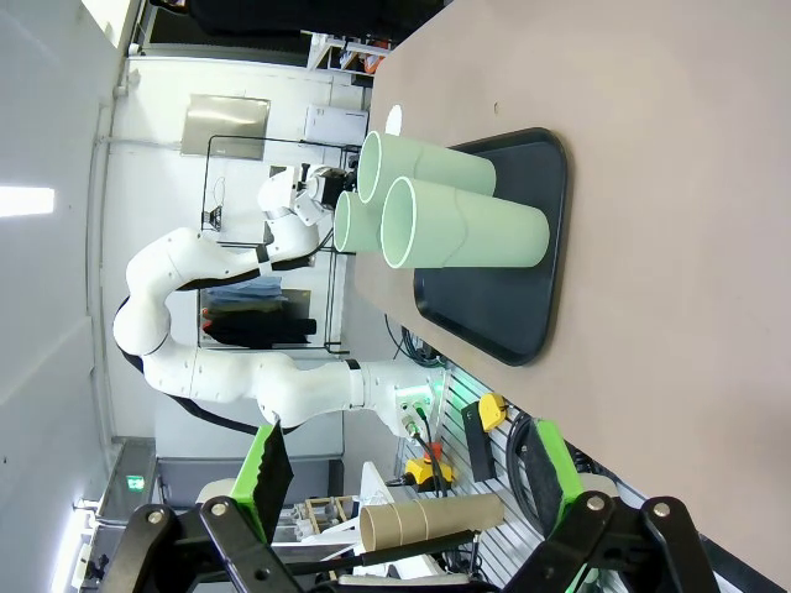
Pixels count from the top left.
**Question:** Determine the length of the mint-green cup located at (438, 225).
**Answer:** 17.0 centimeters

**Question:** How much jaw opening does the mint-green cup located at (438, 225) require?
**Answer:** 7.1 centimeters

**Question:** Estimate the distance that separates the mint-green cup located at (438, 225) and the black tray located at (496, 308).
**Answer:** 18.7 centimeters

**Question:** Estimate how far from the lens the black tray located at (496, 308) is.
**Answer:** 53.7 centimeters

